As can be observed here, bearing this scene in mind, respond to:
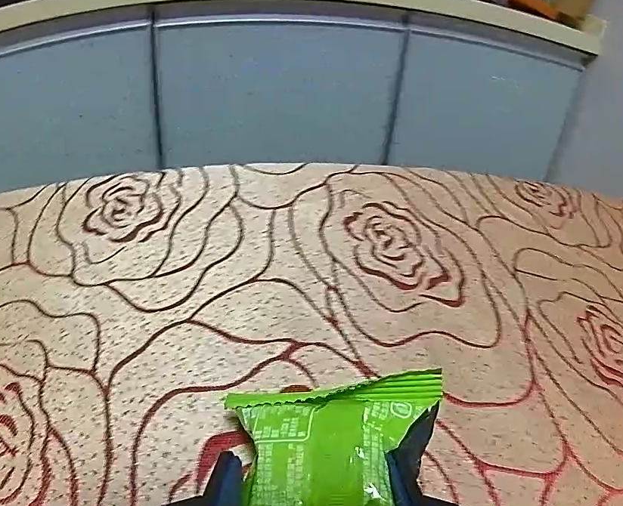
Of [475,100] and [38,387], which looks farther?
[475,100]

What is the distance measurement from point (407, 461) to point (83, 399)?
10.8 cm

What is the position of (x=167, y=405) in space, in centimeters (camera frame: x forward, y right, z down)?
(14.2, -4.8, 4.9)

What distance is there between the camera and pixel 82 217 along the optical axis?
22.8cm

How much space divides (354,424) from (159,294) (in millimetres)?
106

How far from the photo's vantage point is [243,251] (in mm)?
211

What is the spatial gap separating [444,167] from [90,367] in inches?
29.81

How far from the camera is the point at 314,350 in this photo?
0.548ft

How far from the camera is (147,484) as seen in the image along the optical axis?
118 mm

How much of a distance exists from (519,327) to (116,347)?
165 millimetres

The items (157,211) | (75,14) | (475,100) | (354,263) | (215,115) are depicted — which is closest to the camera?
(354,263)

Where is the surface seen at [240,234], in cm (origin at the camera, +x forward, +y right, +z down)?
(22.2, -3.4, -0.9)

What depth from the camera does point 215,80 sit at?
630 millimetres

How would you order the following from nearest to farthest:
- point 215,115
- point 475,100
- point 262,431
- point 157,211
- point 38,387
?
point 262,431 < point 38,387 < point 157,211 < point 215,115 < point 475,100

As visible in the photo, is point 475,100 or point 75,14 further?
point 475,100

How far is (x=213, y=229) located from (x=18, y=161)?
566 mm

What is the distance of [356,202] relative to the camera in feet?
0.83

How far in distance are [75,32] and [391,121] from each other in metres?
0.49

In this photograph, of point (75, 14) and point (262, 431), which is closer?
point (262, 431)

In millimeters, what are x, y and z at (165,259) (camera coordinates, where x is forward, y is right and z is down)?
(204, -65, 1)

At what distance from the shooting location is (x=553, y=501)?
12.1cm

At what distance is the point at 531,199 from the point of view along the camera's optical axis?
28.6cm

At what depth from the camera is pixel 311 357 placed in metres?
0.16
